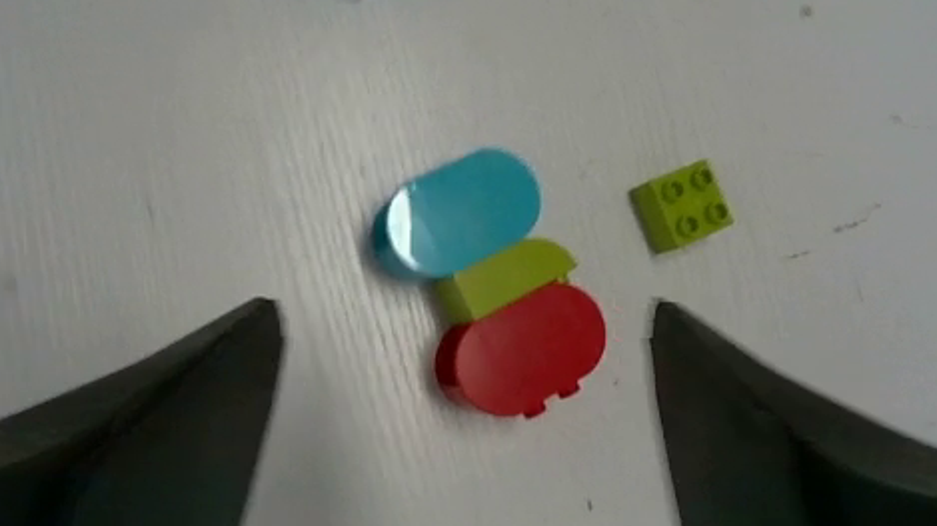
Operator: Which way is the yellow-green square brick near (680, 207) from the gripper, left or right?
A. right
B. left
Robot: A.
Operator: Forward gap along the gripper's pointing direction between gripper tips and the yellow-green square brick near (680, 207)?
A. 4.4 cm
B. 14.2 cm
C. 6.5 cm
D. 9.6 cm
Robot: B.
